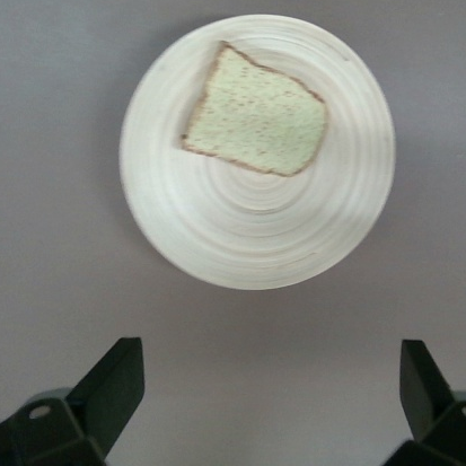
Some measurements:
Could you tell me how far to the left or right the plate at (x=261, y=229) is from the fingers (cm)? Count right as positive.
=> -3.5
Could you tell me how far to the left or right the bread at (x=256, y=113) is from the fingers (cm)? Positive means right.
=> -3.6
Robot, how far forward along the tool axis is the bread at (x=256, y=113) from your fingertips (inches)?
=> 12.4
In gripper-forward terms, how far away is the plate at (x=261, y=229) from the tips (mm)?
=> 357
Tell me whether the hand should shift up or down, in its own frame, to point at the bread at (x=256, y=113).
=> up
